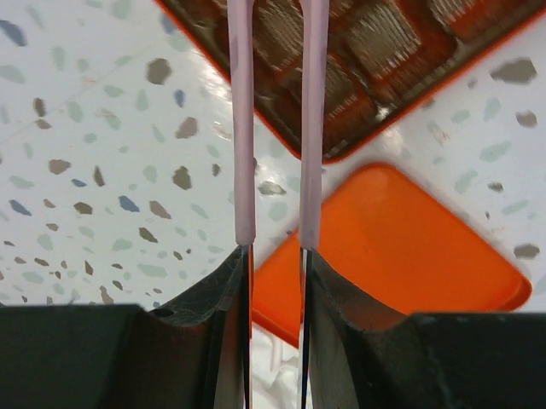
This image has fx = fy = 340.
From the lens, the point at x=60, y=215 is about 29.0 cm away.
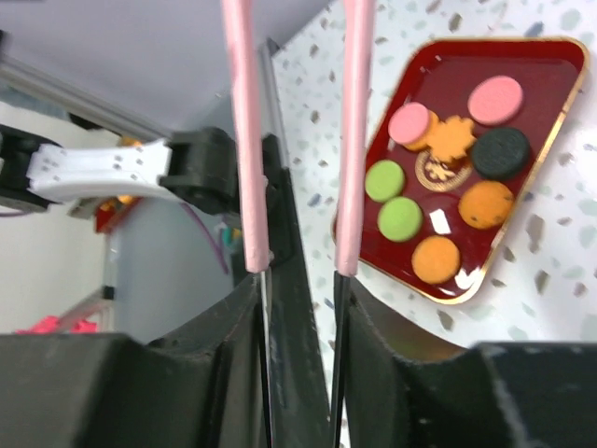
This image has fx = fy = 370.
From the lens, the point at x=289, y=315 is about 43.4 cm away.
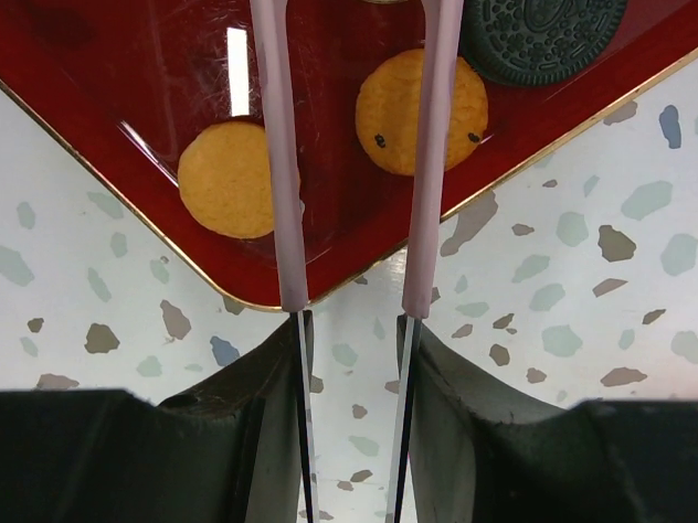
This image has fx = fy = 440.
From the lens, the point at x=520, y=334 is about 19.2 cm away.
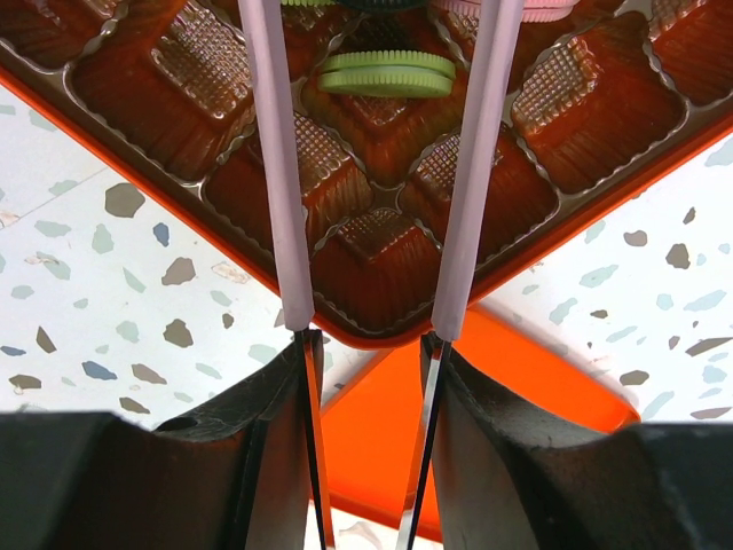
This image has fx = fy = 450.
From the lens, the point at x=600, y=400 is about 28.8 cm away.
